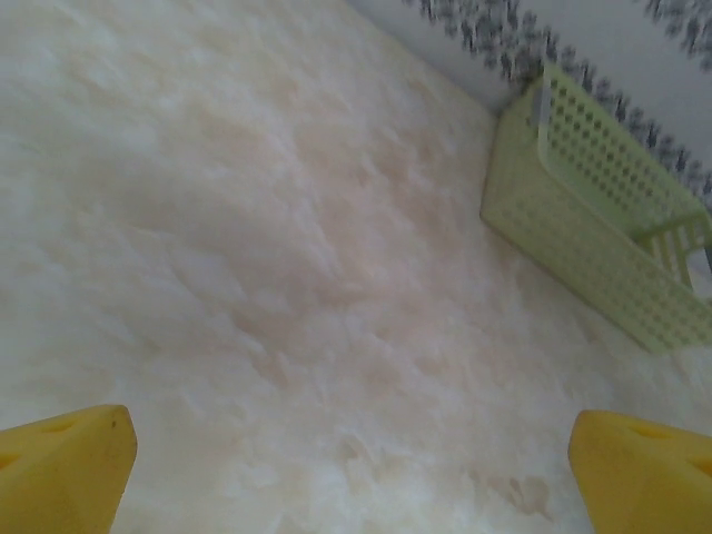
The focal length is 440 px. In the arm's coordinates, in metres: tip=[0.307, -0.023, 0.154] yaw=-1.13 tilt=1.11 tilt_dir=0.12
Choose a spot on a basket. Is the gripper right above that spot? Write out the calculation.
Basket: pixel (584, 217)
Where the gripper would land: (183, 487)
Gap right in the image ≈ 0.275 m
Gap up in the image ≈ 0.220 m
Image right, in the arm's axes = (cos(yaw), sin(yaw)) = (cos(-1.13), sin(-1.13)) = (0.427, -0.904)
Image up, in the arm's axes = (-sin(yaw), cos(yaw)) = (0.904, 0.427)
Move = gap right * image right + gap up * image up = 0.275 * (0.427, -0.904) + 0.220 * (0.904, 0.427) = (0.316, -0.155) m
Target = tip + move = (0.307, -0.023) + (0.316, -0.155) = (0.623, -0.178) m
Length of the move = sqrt(0.316^2 + (-0.155)^2) = 0.352 m
Lined up (within 0.02 m)? 0.352 >= 0.02, so no
